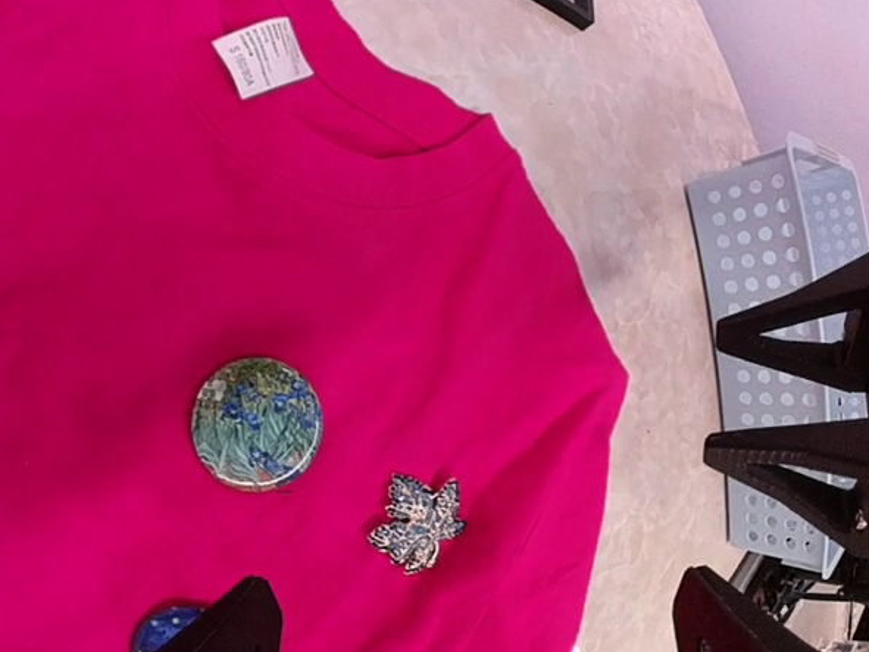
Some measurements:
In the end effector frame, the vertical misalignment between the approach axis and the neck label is 11cm up.
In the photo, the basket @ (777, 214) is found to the right of the gripper.
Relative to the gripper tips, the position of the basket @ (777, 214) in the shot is higher.
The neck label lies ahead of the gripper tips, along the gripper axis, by 12cm.
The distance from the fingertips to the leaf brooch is 10cm.
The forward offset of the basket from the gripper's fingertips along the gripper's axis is 21cm.
